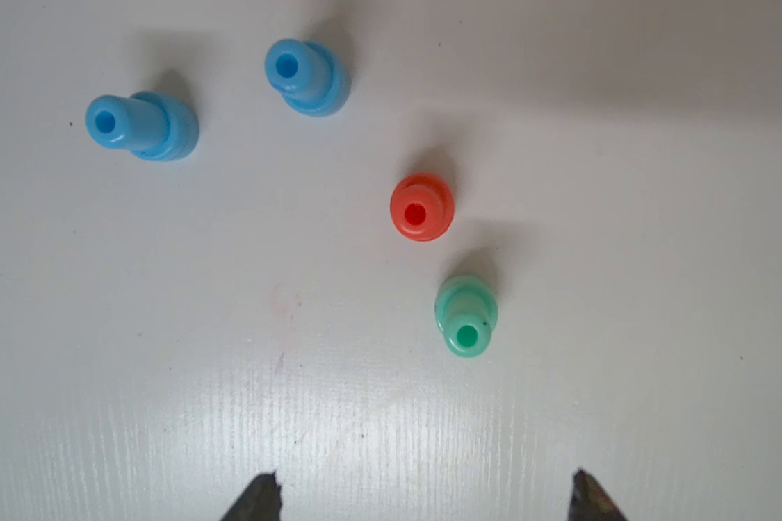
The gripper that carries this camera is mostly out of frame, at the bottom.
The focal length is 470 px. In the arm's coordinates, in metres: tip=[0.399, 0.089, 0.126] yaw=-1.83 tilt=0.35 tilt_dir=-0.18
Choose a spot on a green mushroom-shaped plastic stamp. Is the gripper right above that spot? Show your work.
Green mushroom-shaped plastic stamp: at (466, 300)
Going straight down, the gripper lands at: (434, 329)
Gap right in the picture ≈ 0.013 m
Gap up in the picture ≈ 0.018 m
Picture right, in the arm's axes = (cos(yaw), sin(yaw)) = (cos(-1.83), sin(-1.83)) = (-0.256, -0.967)
Picture up, in the arm's axes = (-sin(yaw), cos(yaw)) = (0.967, -0.256)
Move = gap right · picture right + gap up · picture up = 0.013 · (-0.256, -0.967) + 0.018 · (0.967, -0.256) = (0.014, -0.017) m
Target = tip + move = (0.399, 0.089) + (0.014, -0.017) = (0.413, 0.072) m
Distance to move = √(0.014² + (-0.017)²) = 0.022 m
Lined up (within 0.02 m)? 0.022 ≥ 0.02, so no
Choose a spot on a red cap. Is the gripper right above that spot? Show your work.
Red cap: at (420, 202)
Going straight down, the gripper lands at: (434, 329)
Gap right in the picture ≈ -0.005 m
Gap up in the picture ≈ 0.055 m
Picture right, in the arm's axes = (cos(yaw), sin(yaw)) = (cos(-1.83), sin(-1.83)) = (-0.256, -0.967)
Picture up, in the arm's axes = (-sin(yaw), cos(yaw)) = (0.967, -0.256)
Move = gap right · picture right + gap up · picture up = -0.005 · (-0.256, -0.967) + 0.055 · (0.967, -0.256) = (0.054, -0.009) m
Target = tip + move = (0.399, 0.089) + (0.054, -0.009) = (0.453, 0.080) m
Distance to move = √(0.054² + (-0.009)²) = 0.055 m
Lined up (within 0.02 m)? 0.055 ≥ 0.02, so no
